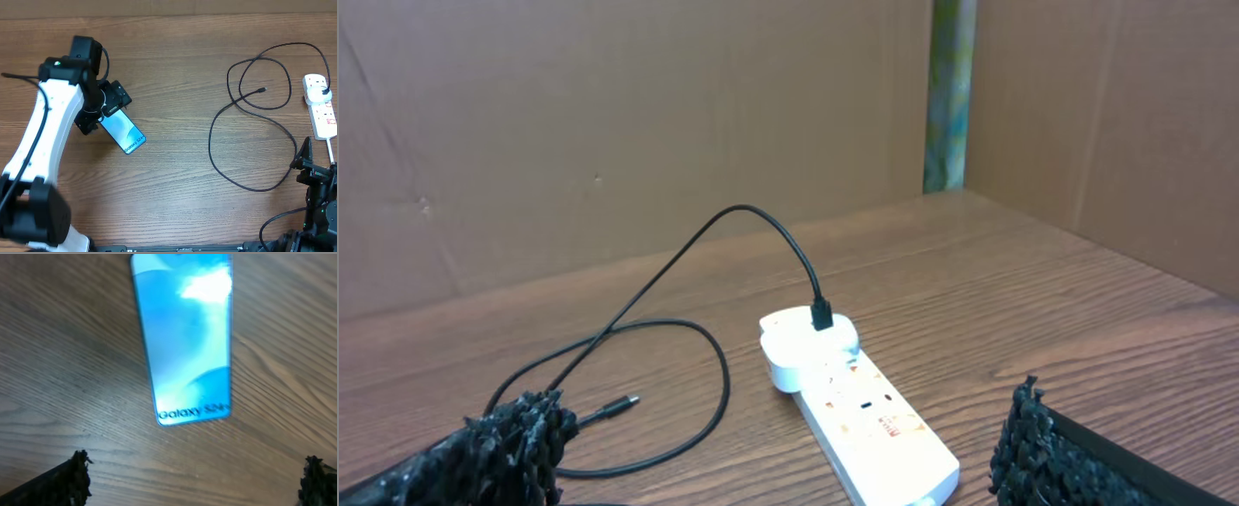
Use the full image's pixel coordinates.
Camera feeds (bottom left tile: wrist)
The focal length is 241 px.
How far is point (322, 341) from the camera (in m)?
0.238
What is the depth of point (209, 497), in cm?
30.7
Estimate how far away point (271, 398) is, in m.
0.256
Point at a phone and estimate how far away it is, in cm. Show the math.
Position in the image: (183, 335)
Endpoints: (143, 340), (230, 340)
Size in pixels = 230 - 143 = 87 px
Real size ≈ 7.6 cm
Distance from the camera = focal length × real size / size in pixels = 241 × 7.6 / 87 = 21.1 cm
